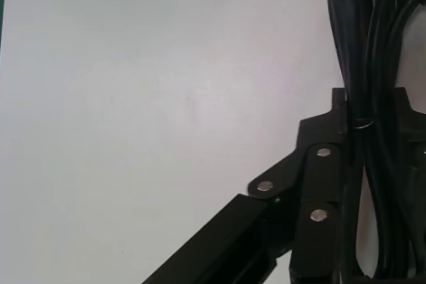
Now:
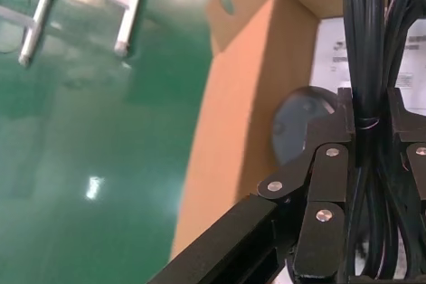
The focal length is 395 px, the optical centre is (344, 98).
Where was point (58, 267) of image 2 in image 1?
out of view
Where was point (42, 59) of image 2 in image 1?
out of view
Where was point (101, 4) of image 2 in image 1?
out of view
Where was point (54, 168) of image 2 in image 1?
out of view
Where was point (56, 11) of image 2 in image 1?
out of view
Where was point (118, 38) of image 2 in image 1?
out of view
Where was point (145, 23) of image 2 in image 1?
out of view
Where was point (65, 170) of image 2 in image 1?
out of view
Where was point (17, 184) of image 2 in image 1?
out of view
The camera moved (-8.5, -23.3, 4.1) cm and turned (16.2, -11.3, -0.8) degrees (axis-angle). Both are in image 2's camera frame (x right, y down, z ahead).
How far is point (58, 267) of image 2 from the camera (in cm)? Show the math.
Same point in image 1: out of view, so can't triangulate
Depth by eye ≈ 147.0 cm
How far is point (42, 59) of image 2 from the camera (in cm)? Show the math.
Same point in image 1: out of view, so can't triangulate
Depth by eye ≈ 192.3 cm
